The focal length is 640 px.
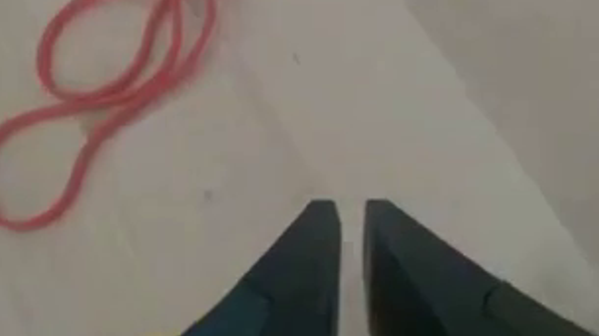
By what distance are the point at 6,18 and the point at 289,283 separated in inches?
6.08

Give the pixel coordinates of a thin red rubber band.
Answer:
(134, 34)

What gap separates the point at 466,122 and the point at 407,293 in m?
0.086

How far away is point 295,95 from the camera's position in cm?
16.9

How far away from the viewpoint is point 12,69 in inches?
7.24

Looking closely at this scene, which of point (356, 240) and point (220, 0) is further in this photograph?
point (220, 0)

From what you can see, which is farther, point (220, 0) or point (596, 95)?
point (220, 0)

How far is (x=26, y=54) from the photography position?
0.185 metres

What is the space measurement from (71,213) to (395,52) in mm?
96

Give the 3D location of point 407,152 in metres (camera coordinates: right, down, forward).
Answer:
(0.027, -0.004, 0.161)

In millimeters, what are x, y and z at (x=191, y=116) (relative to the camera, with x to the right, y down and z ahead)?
(-29, -14, 172)

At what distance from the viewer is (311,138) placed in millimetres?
165

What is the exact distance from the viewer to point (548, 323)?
0.224 feet

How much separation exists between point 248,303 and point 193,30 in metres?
0.123

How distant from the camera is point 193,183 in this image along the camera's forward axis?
0.167 metres

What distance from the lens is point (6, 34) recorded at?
188mm

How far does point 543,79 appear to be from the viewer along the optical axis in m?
0.161
